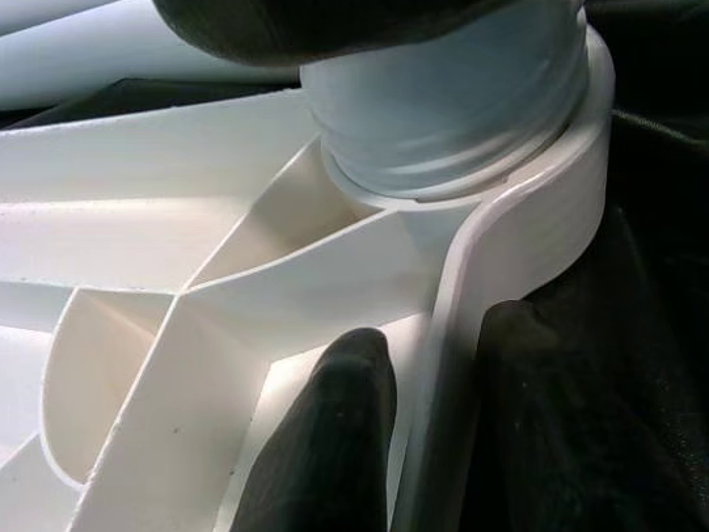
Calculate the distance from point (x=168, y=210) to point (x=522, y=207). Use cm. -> 15.0 cm.
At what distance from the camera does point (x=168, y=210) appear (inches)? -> 8.1 in.
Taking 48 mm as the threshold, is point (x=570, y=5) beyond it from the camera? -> Yes.
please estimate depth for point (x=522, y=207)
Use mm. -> 95 mm.
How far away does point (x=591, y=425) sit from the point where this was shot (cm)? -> 6.0 cm.
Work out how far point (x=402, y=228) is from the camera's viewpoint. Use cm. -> 10.5 cm.
